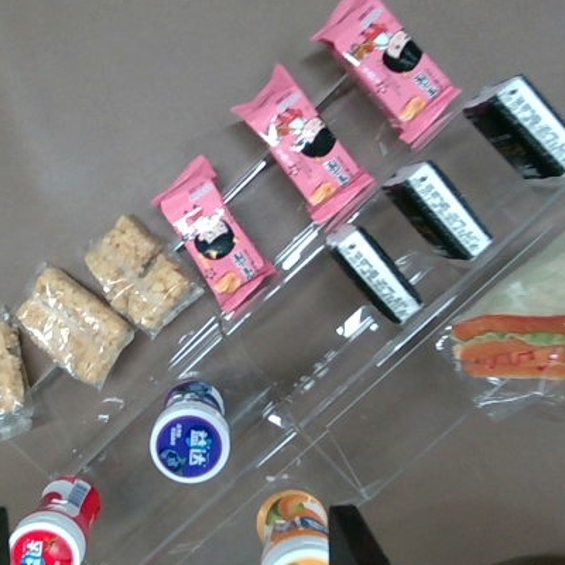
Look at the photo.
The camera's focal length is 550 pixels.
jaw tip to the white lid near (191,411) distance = 21.4 centimetres.
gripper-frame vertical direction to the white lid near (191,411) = Down.
